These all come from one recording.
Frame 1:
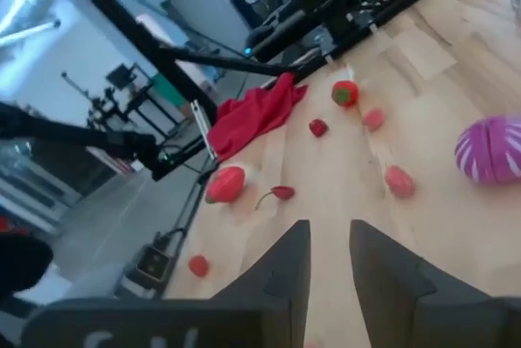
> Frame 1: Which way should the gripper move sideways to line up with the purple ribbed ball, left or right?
right
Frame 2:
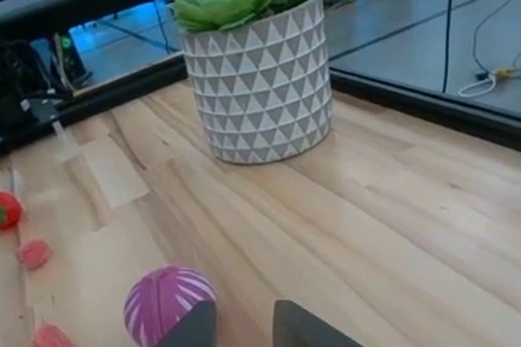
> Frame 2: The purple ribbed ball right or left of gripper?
left
